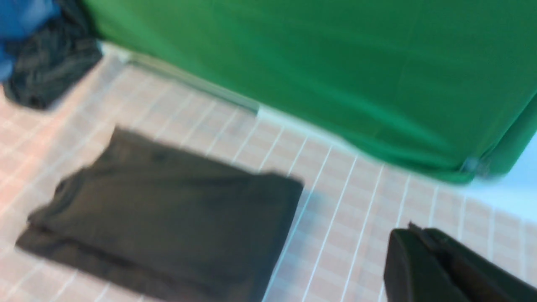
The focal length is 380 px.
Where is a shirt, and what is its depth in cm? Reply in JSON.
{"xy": [168, 217], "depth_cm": 57.8}
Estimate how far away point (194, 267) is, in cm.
53.6
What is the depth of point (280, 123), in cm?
77.8
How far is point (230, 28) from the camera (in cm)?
67.8
